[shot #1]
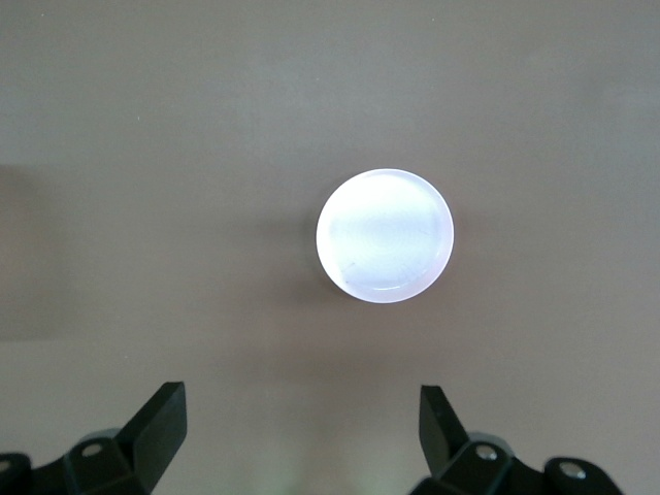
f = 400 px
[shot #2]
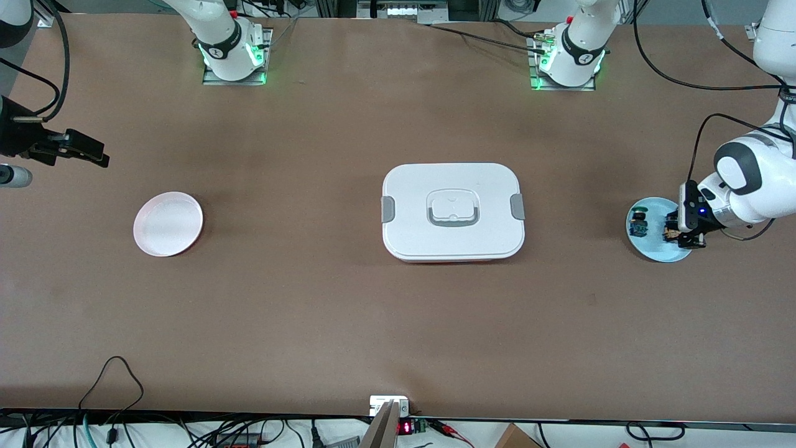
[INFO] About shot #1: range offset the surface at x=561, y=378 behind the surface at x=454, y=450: 492 millimeters
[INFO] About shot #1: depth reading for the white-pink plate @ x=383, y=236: 553 millimeters
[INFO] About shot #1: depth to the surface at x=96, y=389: 616 millimeters
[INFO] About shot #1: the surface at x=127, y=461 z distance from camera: 109 millimeters
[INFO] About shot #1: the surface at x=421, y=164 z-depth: 535 millimeters
